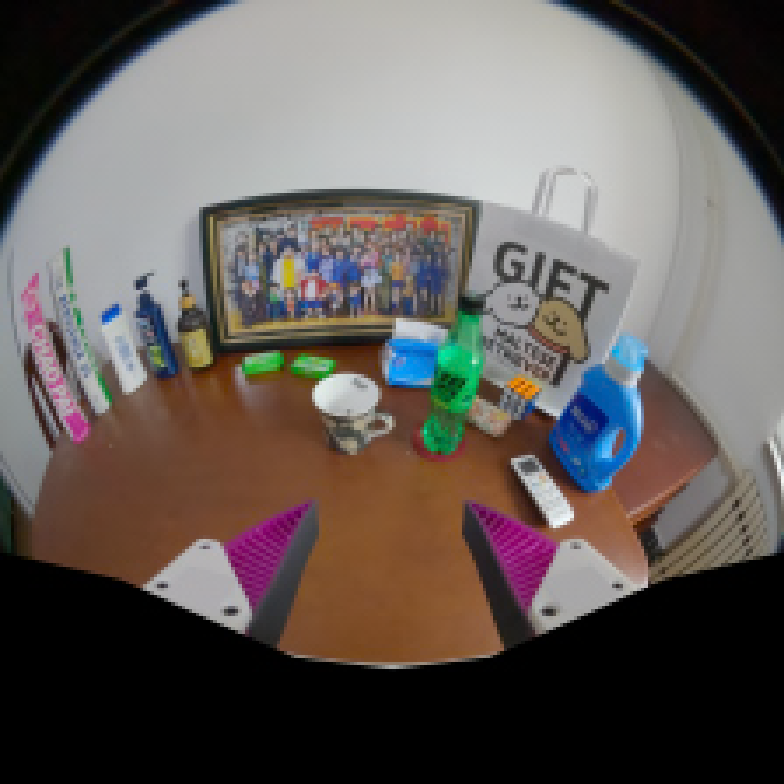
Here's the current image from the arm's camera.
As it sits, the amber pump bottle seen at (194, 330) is 0.188 m tall.
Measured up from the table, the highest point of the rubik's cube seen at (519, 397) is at 0.058 m.
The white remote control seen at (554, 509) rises 0.022 m from the table.
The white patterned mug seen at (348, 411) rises 0.093 m from the table.
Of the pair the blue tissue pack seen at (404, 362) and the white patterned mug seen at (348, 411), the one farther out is the blue tissue pack.
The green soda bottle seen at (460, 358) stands 0.246 m high.
